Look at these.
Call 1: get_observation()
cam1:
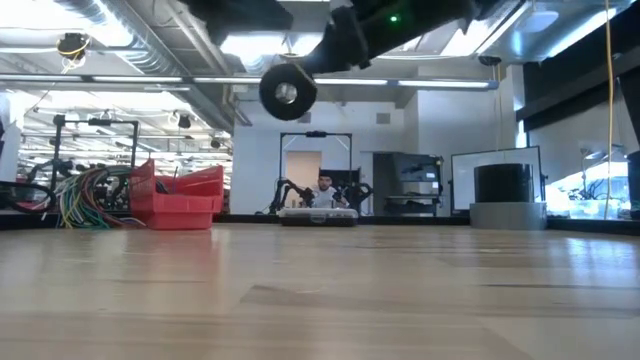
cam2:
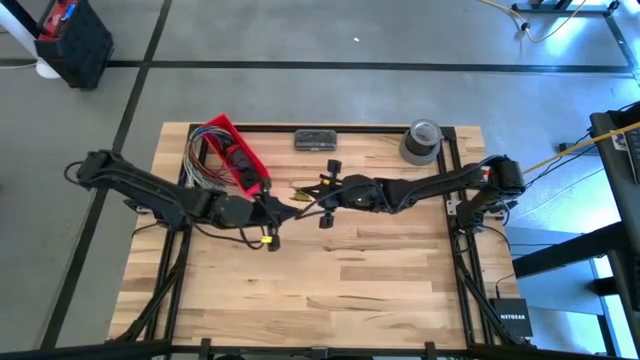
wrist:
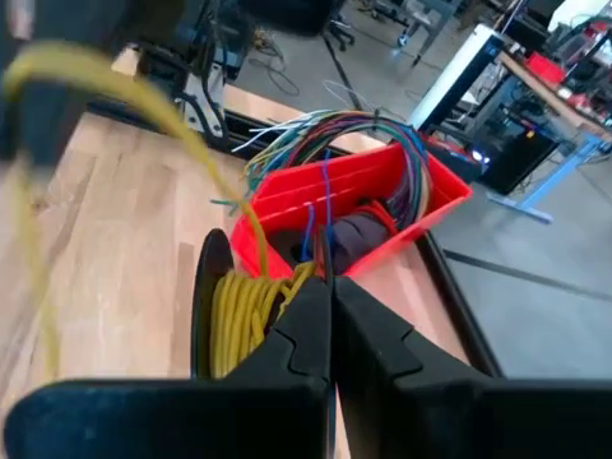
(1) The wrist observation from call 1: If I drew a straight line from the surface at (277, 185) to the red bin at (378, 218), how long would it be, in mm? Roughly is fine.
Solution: About 154 mm.
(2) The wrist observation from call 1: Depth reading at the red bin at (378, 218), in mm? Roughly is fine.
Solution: About 469 mm.
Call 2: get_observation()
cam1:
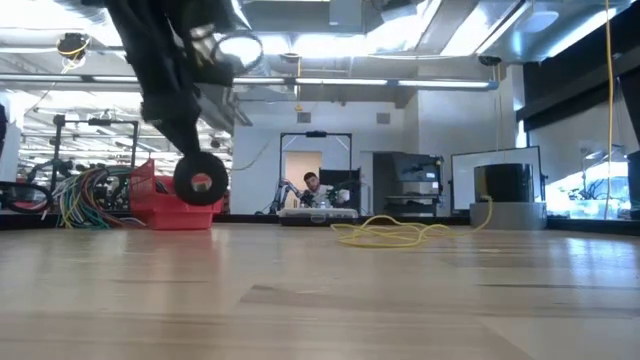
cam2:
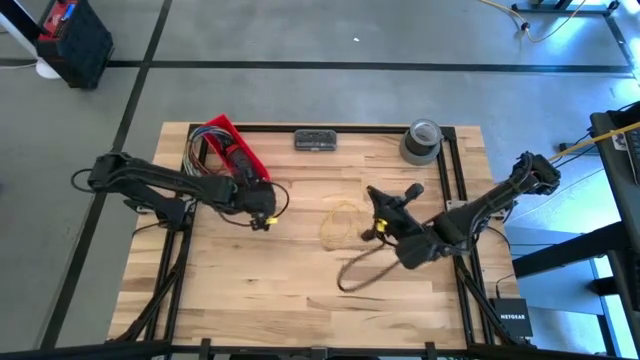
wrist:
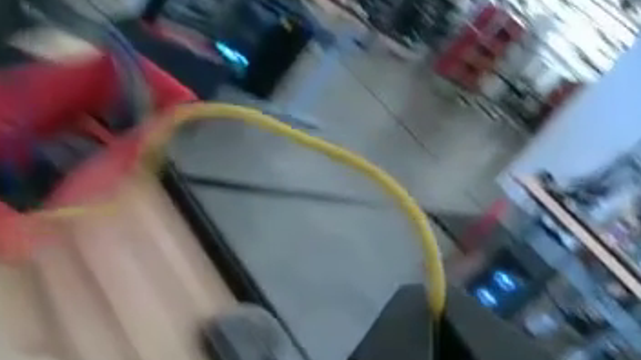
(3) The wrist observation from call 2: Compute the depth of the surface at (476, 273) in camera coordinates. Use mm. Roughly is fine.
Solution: About 2871 mm.
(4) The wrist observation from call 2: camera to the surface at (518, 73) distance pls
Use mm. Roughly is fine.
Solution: About 4387 mm.
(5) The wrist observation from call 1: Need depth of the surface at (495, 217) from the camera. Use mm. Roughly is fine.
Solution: About 2948 mm.
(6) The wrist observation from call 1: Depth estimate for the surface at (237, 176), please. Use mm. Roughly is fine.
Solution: About 493 mm.
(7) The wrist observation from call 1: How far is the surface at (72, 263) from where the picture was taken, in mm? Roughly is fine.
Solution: About 314 mm.
